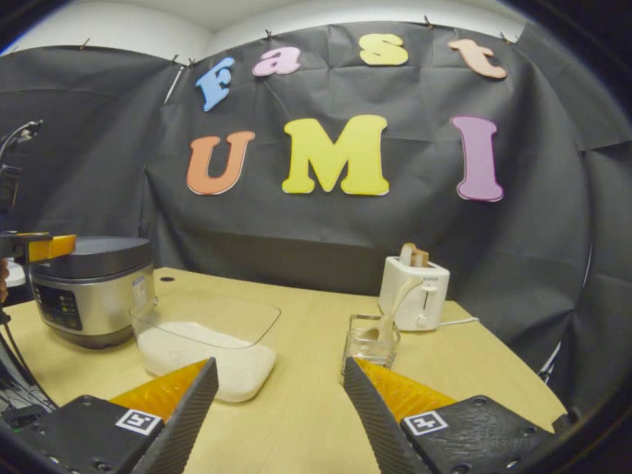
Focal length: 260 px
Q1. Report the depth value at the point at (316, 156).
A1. Roughly 84.5 centimeters.

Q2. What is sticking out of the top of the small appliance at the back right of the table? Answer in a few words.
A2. Slices of bread

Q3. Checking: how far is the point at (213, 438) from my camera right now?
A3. Around 18.0 centimeters.

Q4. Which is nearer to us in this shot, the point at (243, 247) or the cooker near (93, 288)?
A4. That's the cooker near (93, 288).

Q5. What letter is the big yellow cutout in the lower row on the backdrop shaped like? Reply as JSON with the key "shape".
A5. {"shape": "letter M"}

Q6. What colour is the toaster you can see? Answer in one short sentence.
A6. The toaster is white.

